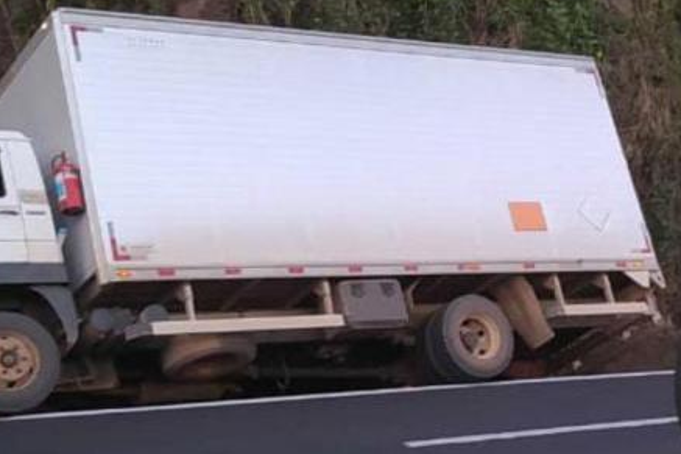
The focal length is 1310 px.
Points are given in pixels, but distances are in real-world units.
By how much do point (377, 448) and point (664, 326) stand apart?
977cm

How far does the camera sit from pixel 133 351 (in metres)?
12.1

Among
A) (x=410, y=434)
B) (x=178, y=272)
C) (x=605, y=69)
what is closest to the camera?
(x=410, y=434)

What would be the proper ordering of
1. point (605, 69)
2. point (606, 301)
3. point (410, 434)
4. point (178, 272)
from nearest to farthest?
point (410, 434)
point (178, 272)
point (606, 301)
point (605, 69)

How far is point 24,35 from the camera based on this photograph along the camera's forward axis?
16.3m

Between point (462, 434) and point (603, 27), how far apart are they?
1273 centimetres

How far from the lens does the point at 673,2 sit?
22.5 m

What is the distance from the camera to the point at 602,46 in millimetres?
20534

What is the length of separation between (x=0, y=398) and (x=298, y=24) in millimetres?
8909

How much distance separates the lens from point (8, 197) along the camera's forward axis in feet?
36.3

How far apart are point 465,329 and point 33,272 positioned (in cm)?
463

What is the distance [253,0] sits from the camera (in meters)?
17.4

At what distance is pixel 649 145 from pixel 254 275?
34.1 feet

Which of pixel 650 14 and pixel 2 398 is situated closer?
pixel 2 398

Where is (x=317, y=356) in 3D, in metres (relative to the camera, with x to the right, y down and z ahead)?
(-0.24, 1.32, 13.32)

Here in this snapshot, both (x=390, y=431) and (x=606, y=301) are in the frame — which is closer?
(x=390, y=431)

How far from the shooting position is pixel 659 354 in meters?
17.0

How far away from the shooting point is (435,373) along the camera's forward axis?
13.3 meters

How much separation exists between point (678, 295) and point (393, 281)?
819cm

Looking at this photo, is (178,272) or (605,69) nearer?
(178,272)

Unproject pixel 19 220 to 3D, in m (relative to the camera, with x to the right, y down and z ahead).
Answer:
(-2.73, -0.05, 11.05)

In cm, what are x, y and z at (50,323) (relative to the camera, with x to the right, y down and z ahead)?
(-250, 83, 1117)

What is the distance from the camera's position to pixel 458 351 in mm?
13147
